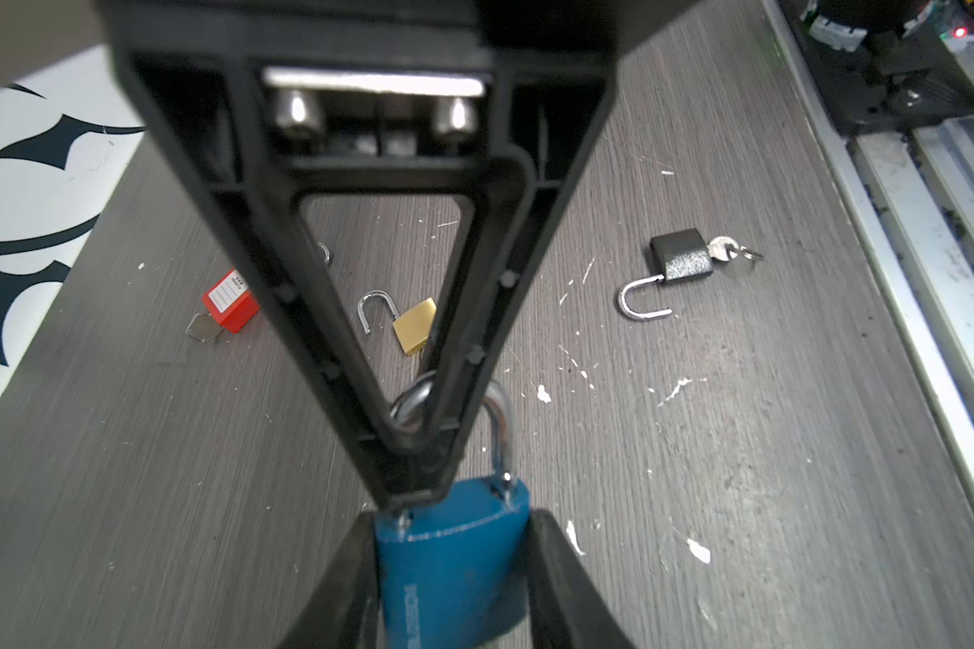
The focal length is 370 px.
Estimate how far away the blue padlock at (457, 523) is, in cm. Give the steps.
Real size: about 3.4 cm
Edges: (375, 530), (528, 517)
Apparent size = sqrt((528 - 375)^2 + (530 - 517)^2) = 154 px
Distance from the camera = focal length * real size / apparent size = 370 * 3.4 / 154 = 8.2 cm
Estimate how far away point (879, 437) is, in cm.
19.3
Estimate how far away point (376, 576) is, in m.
0.07
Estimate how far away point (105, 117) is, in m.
0.50
